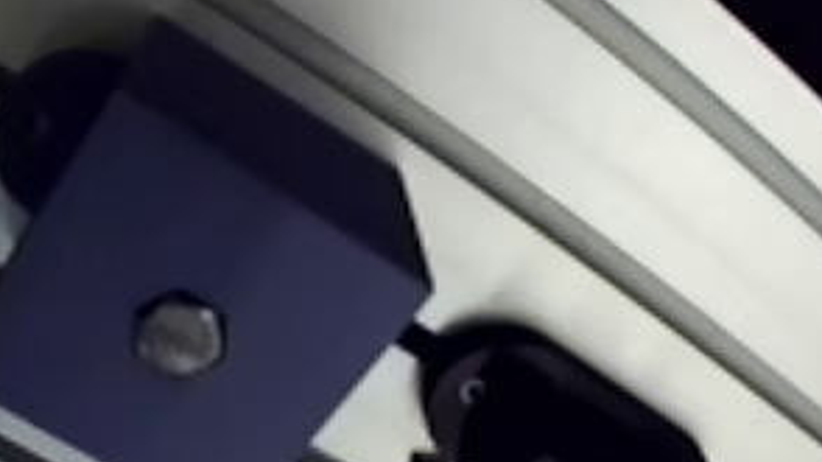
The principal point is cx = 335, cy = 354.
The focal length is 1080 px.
in camera coordinates (x right, y down, z forward), what is the position of the bolt? use millimetres. Answer: (-31, -3, 217)
